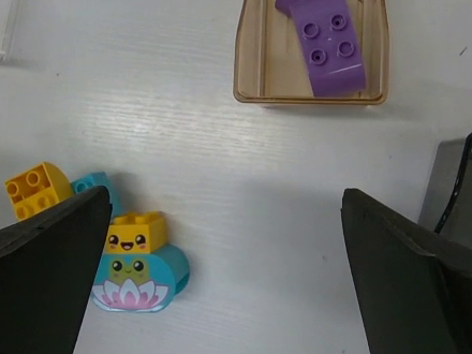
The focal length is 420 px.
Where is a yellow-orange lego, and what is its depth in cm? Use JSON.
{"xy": [39, 189], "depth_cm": 25.9}
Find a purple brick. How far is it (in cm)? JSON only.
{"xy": [324, 28], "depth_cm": 24.1}
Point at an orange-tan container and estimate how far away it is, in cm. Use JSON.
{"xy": [269, 63], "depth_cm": 28.9}
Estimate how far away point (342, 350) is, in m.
0.277
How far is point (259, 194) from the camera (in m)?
0.289
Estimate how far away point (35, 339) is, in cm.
9.8
